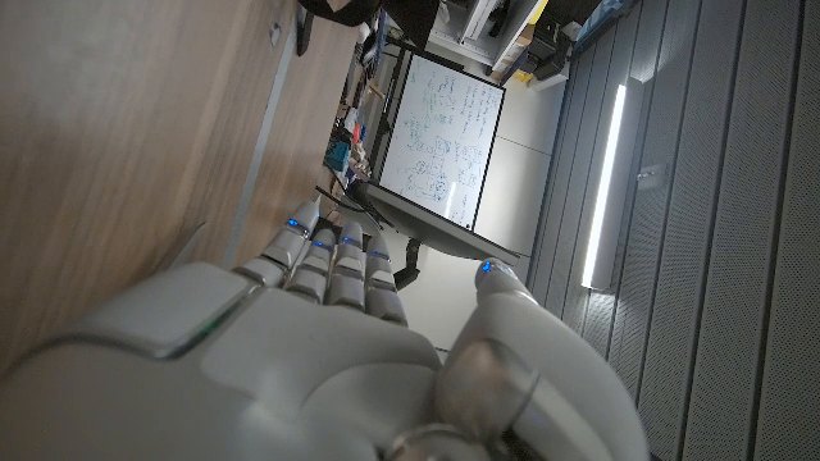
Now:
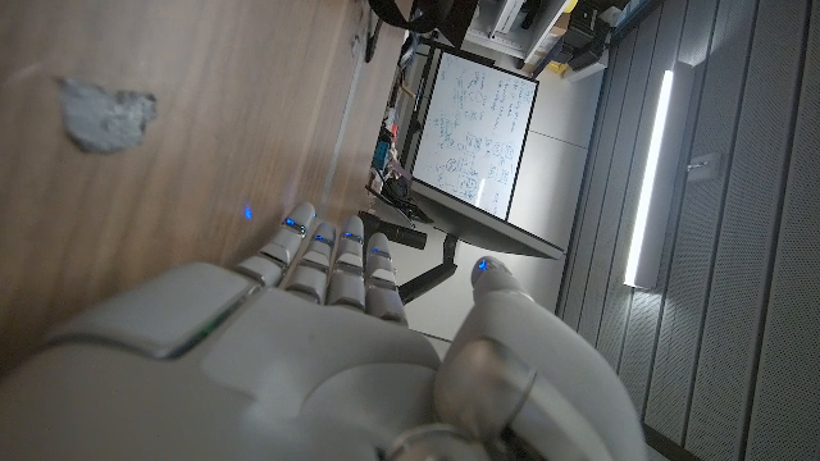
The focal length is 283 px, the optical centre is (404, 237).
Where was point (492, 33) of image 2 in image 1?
[461, 39]
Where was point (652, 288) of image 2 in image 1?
[607, 290]
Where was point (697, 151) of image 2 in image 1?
[646, 161]
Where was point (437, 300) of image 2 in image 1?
[406, 302]
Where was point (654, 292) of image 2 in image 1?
[608, 294]
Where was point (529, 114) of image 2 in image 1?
[496, 120]
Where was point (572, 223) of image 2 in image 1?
[536, 227]
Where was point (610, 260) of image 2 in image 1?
[569, 263]
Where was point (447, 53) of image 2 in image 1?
[417, 55]
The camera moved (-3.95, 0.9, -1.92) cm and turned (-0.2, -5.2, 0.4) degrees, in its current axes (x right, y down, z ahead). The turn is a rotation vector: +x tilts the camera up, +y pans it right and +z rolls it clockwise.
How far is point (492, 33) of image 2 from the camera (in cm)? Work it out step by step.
Match in image 1: (461, 39)
Lens distortion: small, but non-square pixels can throw off triangulation
Depth ≈ 214.4 cm
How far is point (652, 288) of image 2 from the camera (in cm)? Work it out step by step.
Match in image 1: (607, 290)
Lens distortion: small
With the camera's turn undone = (607, 290) rotated by (0.2, 5.2, -0.4) degrees = (649, 291)
Shift in x = 649 − 652 = -3 px, too small to triangulate
Depth ≈ 155.7 cm
